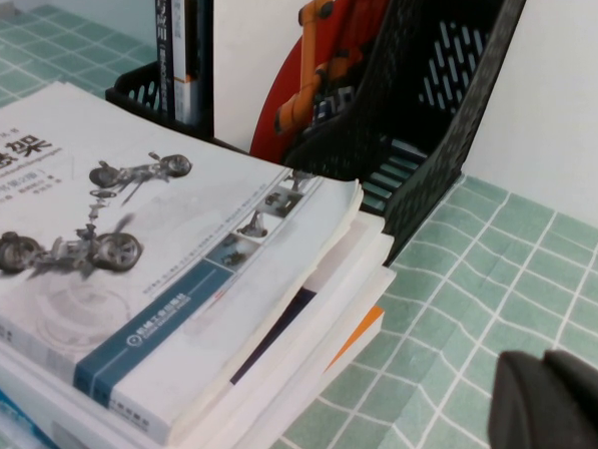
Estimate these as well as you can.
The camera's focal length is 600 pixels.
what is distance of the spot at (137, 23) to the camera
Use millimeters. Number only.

827

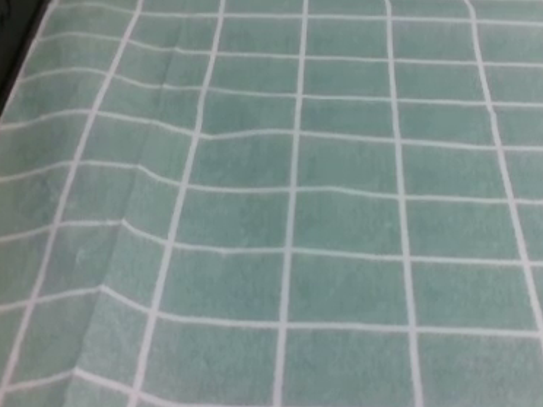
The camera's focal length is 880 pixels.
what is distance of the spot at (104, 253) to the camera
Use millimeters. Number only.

352

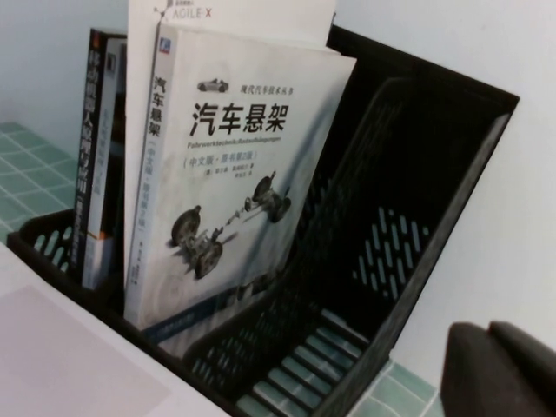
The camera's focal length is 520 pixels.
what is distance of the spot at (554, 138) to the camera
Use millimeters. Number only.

414

